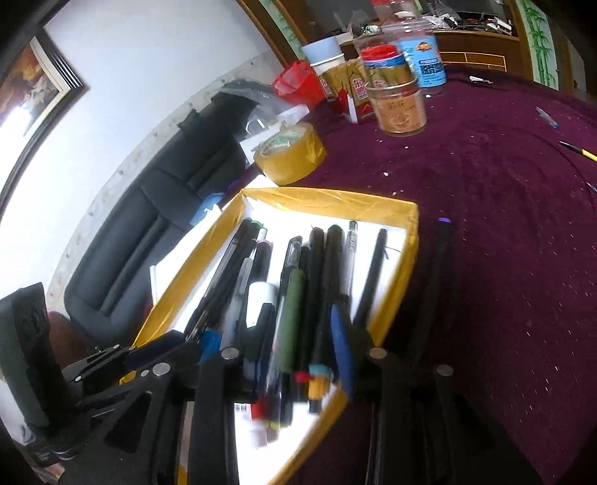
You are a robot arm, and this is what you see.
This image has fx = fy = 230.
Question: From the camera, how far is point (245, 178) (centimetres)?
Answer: around 39.3 cm

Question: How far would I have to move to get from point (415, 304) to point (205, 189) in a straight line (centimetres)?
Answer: around 112.4 cm

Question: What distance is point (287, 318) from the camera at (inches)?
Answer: around 6.6 in

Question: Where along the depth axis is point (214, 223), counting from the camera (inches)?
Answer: around 11.0 in

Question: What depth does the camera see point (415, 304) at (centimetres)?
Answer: around 15.7 cm

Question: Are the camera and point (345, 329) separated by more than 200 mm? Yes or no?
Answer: no

